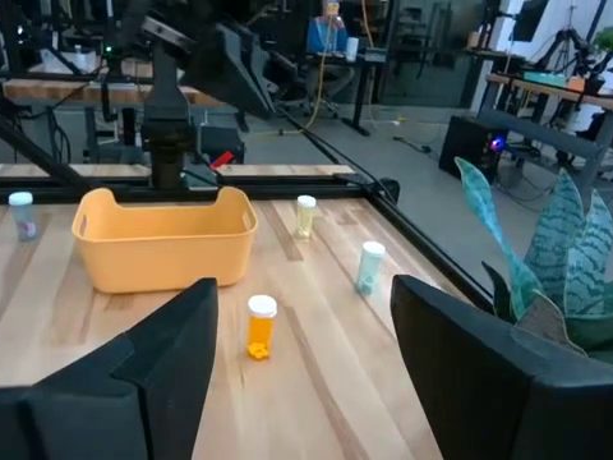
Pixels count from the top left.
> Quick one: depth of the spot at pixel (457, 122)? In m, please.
About 3.61 m
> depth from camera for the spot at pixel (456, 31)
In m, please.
About 4.48 m
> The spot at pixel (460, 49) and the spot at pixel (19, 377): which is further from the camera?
The spot at pixel (460, 49)
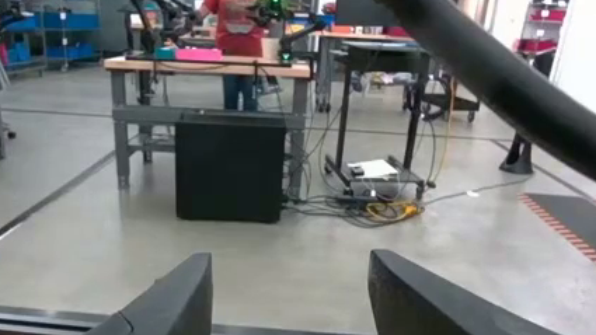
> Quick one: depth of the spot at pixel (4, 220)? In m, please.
About 2.38 m
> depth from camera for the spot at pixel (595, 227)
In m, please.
About 2.80 m
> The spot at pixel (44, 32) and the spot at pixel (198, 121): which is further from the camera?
The spot at pixel (44, 32)
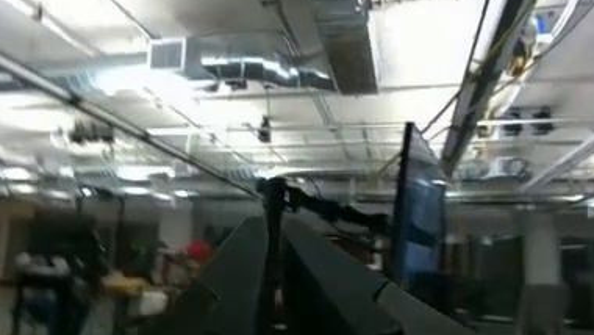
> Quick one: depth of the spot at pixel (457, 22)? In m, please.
About 3.21 m
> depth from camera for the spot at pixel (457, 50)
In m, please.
About 3.53 m
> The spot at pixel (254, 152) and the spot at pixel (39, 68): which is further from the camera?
The spot at pixel (254, 152)
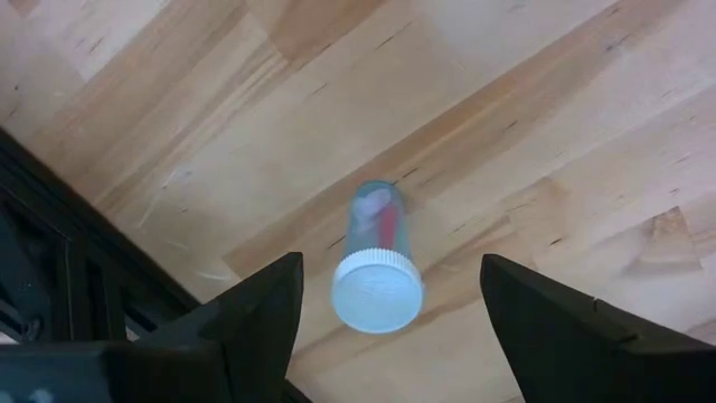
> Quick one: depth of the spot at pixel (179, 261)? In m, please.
About 0.18 m
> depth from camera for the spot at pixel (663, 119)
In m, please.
About 0.14 m
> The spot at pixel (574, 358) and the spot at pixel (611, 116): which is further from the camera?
The spot at pixel (611, 116)
